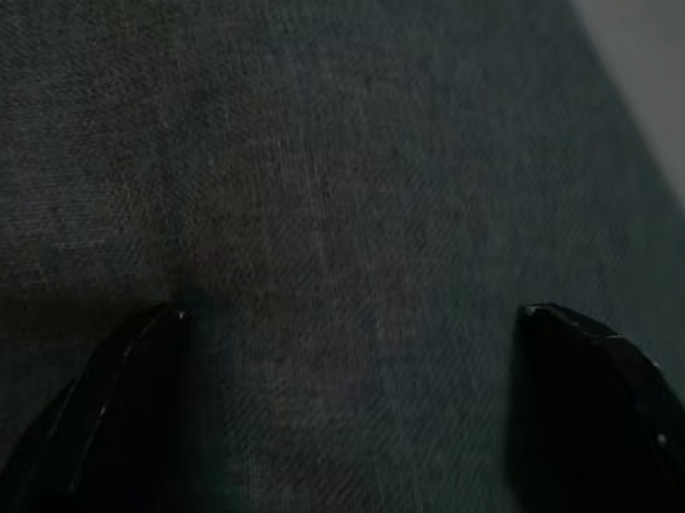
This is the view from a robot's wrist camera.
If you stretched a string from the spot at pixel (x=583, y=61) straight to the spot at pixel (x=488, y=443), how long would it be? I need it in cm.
~11.1 centimetres.

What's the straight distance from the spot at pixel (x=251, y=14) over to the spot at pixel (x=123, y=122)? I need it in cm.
~3.0 centimetres.

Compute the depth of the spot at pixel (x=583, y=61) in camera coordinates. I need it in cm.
~15.9 centimetres.

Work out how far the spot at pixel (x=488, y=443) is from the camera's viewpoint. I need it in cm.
~9.8 centimetres.

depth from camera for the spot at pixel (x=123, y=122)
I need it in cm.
~10.5 centimetres.

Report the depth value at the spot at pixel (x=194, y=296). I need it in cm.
~9.9 centimetres.

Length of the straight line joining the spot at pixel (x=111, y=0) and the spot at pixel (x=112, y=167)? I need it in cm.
~3.1 centimetres.

